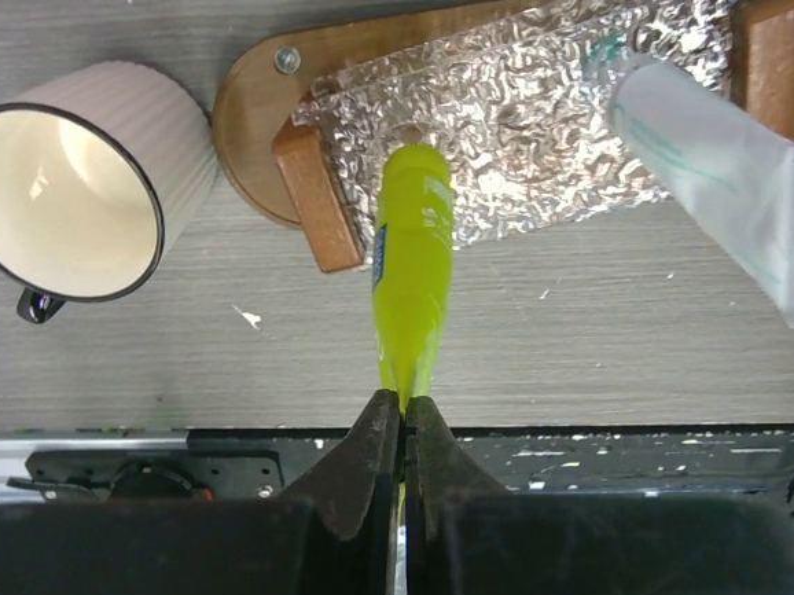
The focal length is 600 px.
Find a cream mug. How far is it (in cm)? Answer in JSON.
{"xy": [80, 164], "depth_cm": 27.1}
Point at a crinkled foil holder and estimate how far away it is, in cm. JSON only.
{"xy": [484, 95], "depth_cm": 22.6}
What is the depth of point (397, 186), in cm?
18.6
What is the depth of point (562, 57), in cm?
22.0
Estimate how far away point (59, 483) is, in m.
0.47
